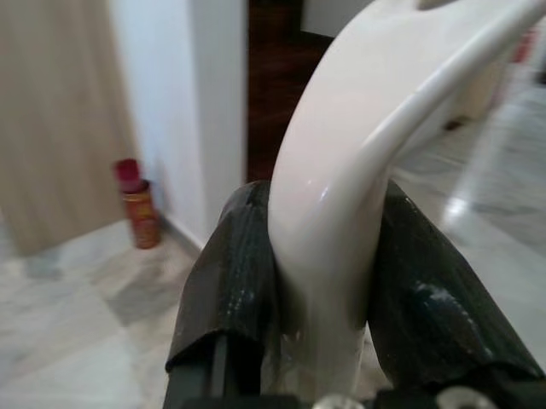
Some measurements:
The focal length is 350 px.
what depth is point column 211, row 92 at Answer: around 0.83 m
how far away is point column 526, row 381 from the camera in this shot Answer: around 0.07 m
Where along the depth axis is point column 207, row 172, counting from the camera? Answer: around 0.92 m
Depth estimate for point column 136, row 21, please. Answer: around 0.88 m
Compute the norm of the vector from point column 201, row 98 to point column 207, row 172. Answer: around 0.20 m
Point column 154, row 302: less than 0.41 m from camera? (Y/N) Answer: N
